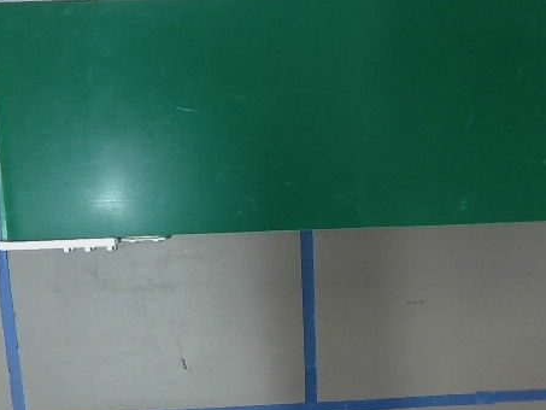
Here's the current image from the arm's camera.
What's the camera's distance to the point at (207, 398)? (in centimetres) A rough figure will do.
45cm
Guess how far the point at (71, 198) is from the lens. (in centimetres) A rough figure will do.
36cm
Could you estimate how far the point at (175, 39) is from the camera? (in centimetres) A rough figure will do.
35cm
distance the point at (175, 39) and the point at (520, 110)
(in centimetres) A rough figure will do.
23cm
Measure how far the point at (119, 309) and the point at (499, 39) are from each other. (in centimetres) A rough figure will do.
34cm
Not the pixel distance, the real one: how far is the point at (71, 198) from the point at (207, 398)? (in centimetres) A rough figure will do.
20cm
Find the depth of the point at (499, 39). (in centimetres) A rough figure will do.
37cm
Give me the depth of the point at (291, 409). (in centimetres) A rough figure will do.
46cm
